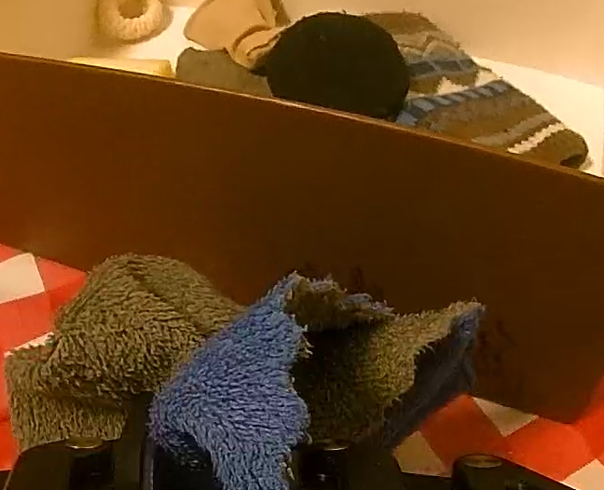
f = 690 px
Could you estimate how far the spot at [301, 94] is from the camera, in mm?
352 mm
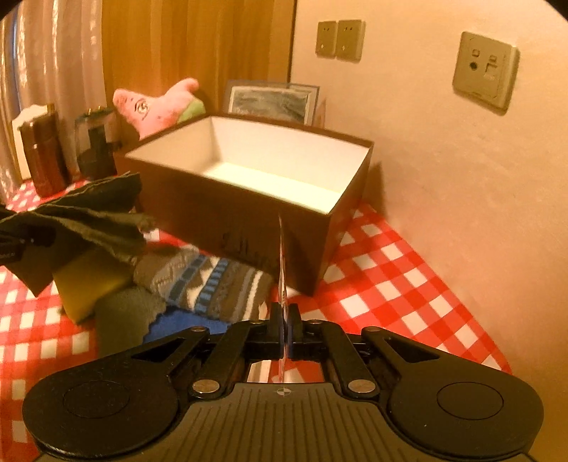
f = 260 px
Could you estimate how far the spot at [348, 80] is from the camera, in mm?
433 mm
